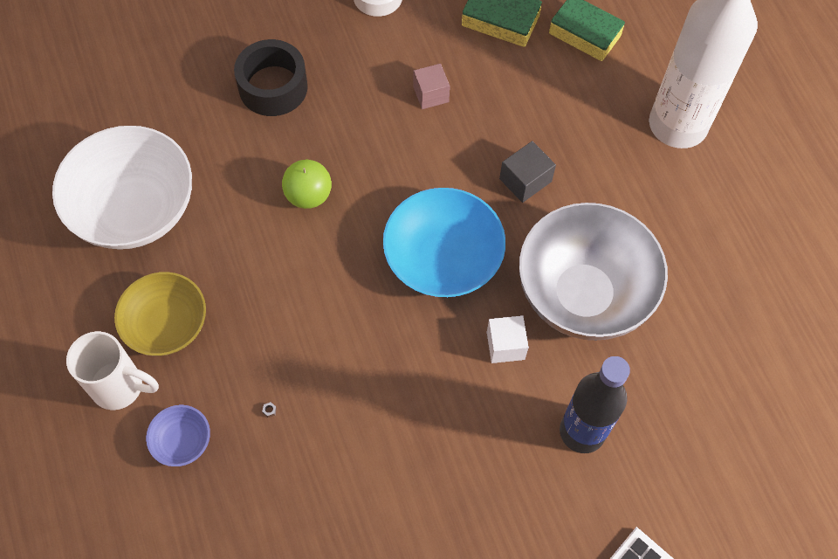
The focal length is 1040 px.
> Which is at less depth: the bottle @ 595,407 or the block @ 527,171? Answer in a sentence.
The closer one is the bottle.
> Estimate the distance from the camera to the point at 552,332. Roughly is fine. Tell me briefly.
Estimated at 5 ft.
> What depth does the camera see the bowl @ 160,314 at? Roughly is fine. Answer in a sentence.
I'd estimate 5 ft.
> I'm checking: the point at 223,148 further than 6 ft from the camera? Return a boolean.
False
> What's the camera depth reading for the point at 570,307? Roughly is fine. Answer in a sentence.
It's roughly 5 ft from the lens.
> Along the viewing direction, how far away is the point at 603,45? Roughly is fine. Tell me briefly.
5 ft, roughly.
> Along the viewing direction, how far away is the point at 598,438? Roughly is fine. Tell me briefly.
Somewhere near 4 ft.
